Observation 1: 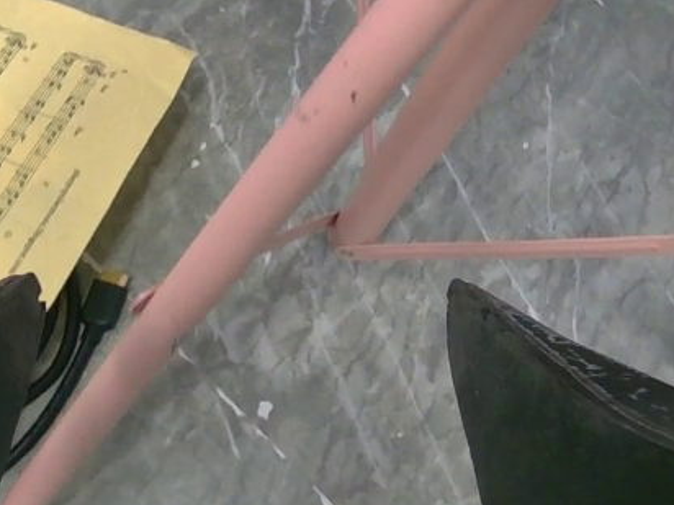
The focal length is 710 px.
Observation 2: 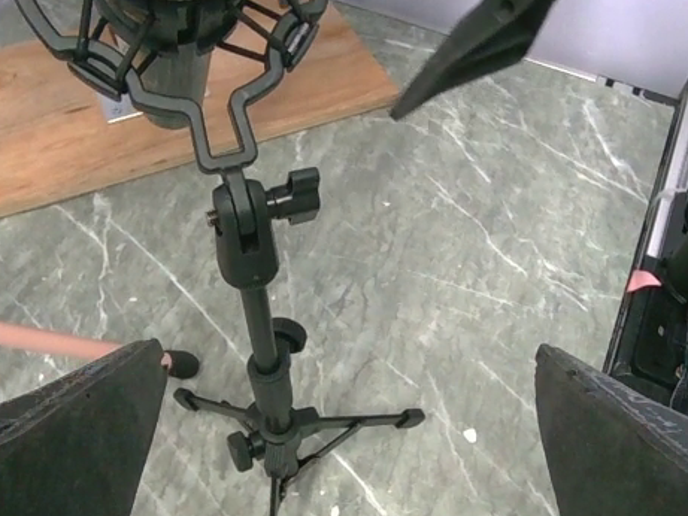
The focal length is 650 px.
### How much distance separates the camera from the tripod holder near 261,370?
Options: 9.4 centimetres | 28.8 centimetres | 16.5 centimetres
28.8 centimetres

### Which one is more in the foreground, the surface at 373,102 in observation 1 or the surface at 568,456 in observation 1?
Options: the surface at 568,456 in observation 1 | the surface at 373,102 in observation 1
the surface at 568,456 in observation 1

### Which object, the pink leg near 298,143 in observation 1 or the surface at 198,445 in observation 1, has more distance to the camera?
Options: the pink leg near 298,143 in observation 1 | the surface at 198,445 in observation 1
the surface at 198,445 in observation 1

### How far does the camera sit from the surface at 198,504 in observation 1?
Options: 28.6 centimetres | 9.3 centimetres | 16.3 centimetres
28.6 centimetres

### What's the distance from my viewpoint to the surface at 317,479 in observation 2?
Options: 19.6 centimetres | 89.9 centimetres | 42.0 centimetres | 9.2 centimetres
42.0 centimetres

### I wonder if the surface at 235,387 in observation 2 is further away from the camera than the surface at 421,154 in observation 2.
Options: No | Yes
No

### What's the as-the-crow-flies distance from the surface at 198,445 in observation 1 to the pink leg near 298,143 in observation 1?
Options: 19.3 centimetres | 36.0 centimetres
19.3 centimetres

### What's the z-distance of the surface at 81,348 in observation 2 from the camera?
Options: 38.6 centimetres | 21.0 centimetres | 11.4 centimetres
38.6 centimetres

